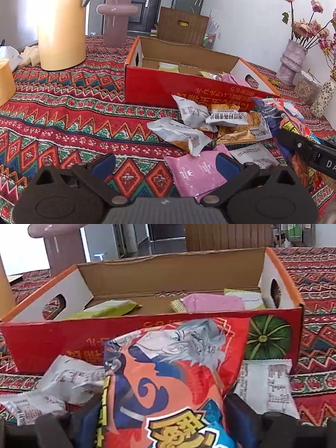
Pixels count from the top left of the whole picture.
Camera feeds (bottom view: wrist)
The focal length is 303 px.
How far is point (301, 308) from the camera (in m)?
0.24
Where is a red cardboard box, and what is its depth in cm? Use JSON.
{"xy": [71, 337], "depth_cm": 29.5}
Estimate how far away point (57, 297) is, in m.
0.44
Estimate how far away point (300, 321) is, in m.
0.25
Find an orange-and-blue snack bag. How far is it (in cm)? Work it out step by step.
Location: (178, 401)
Opposite edges: (107, 401), (223, 401)
Size in the image = 223 - 107 = 116 px
Actual size ≈ 4.6 cm
Depth = focal length × actual size / size in the image = 303 × 4.6 / 116 = 12.0 cm
